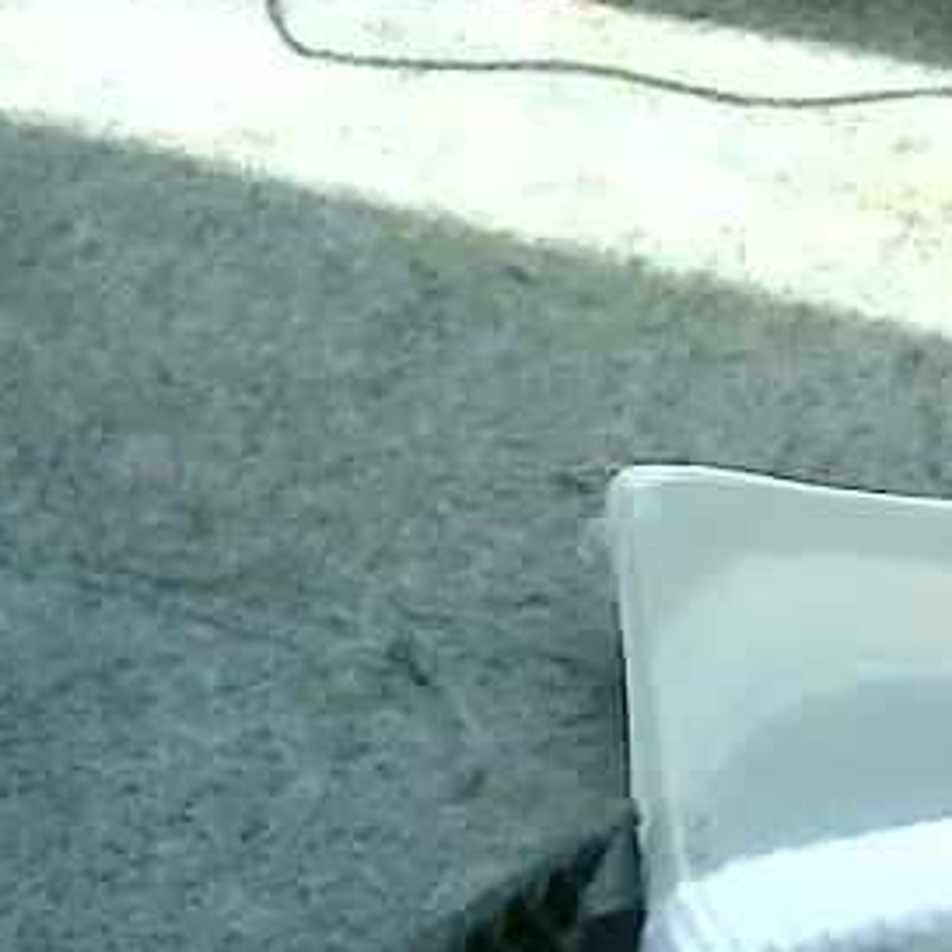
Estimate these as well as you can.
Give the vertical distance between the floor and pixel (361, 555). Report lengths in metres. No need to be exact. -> 0.00
